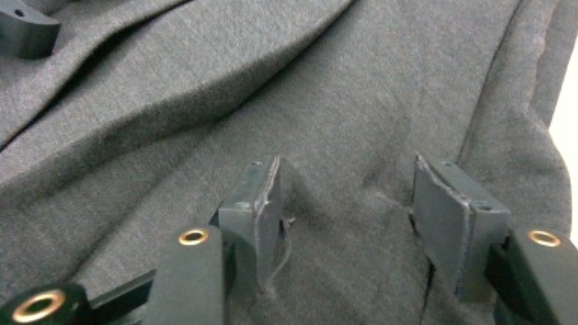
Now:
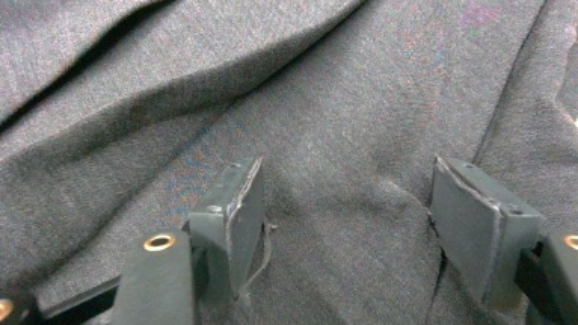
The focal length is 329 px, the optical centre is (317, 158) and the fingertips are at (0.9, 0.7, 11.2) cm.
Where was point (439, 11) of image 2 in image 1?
[414, 24]
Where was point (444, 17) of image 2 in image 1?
[418, 29]
